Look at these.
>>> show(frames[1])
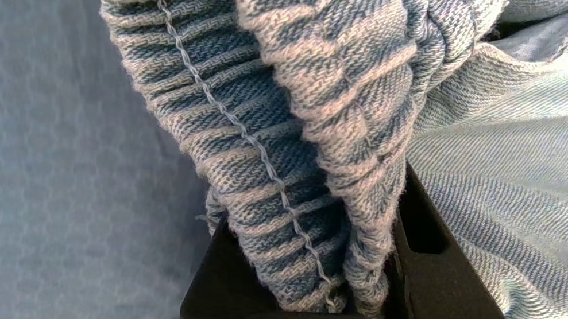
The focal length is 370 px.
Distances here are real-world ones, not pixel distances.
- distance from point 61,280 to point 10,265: 1.7 centimetres
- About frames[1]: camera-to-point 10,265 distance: 13.0 centimetres
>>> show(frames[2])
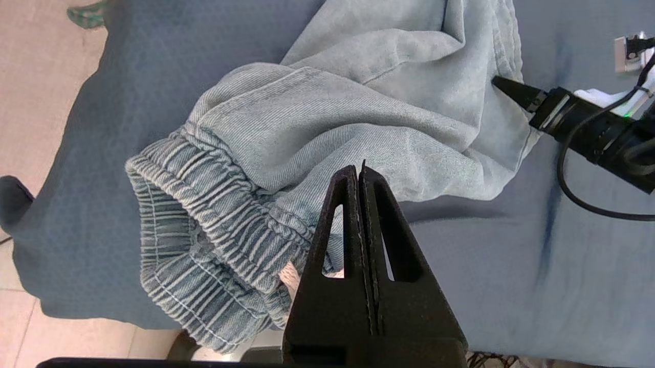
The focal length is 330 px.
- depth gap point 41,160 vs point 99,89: 54.7 centimetres
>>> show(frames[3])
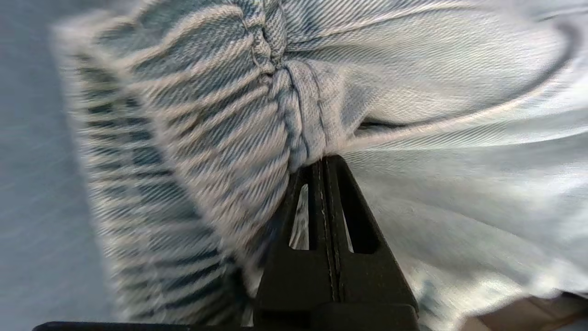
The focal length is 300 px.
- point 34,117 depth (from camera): 10.3 centimetres
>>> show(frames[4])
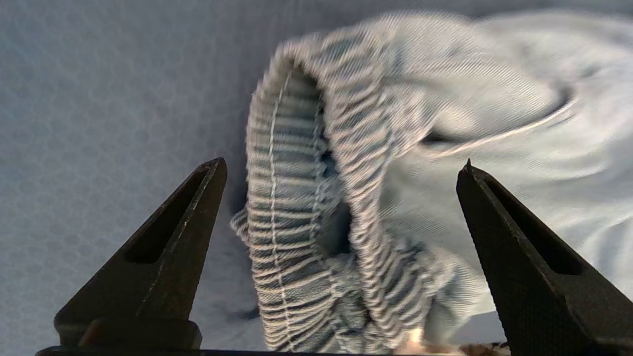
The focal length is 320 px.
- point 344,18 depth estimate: 18.1 centimetres
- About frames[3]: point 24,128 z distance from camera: 10.4 centimetres
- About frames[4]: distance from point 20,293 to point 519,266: 21.7 centimetres
